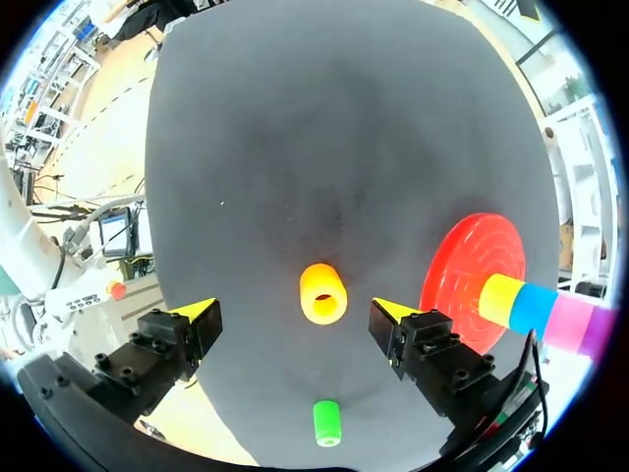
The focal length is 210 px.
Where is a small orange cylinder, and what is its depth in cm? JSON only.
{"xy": [324, 292], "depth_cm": 11.1}
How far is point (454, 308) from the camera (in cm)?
13.8
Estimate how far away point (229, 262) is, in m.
0.168
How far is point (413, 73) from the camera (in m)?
0.160
